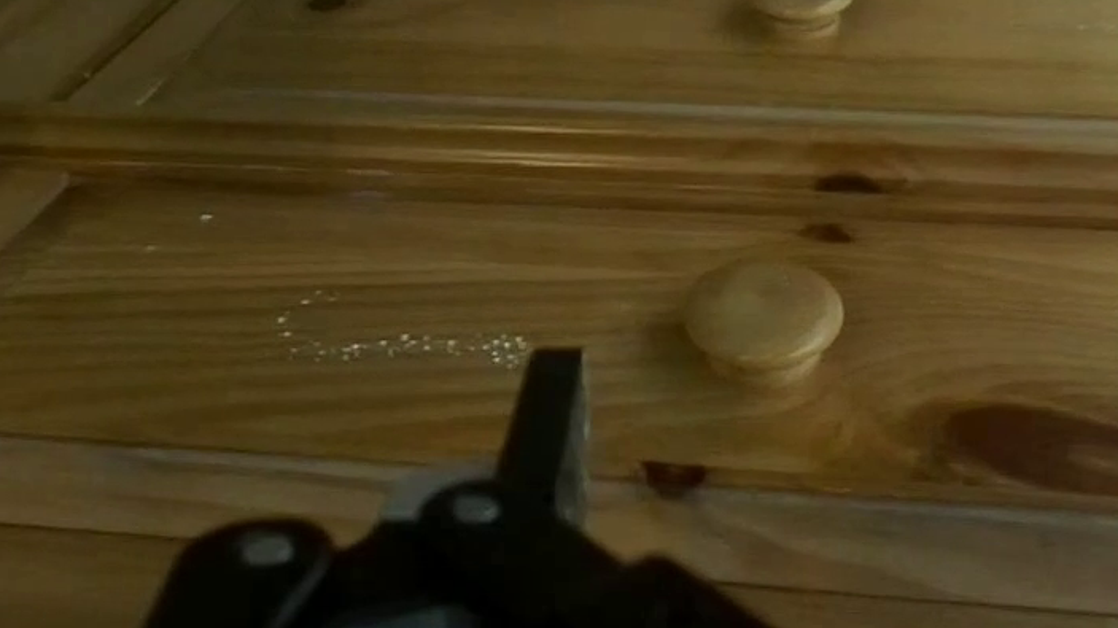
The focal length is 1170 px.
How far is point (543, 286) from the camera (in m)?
0.365
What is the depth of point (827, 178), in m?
0.403
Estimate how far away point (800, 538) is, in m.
0.282
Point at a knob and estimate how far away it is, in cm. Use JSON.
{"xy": [764, 318], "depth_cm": 32.4}
